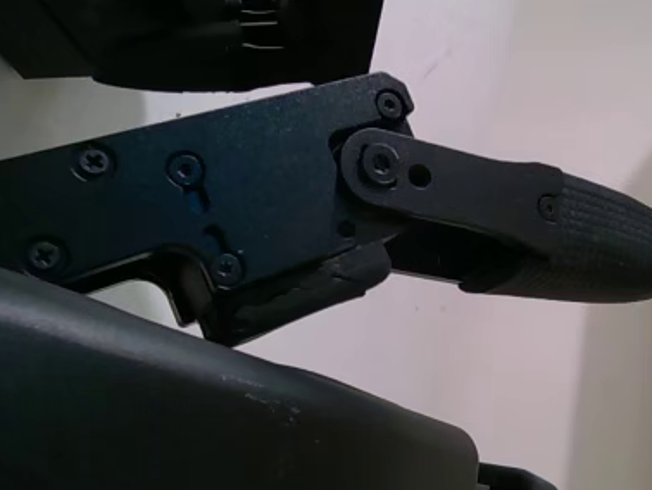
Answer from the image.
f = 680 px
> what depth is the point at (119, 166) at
7.9 cm
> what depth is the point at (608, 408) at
54.7 cm
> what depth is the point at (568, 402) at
56.3 cm
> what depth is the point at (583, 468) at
53.4 cm
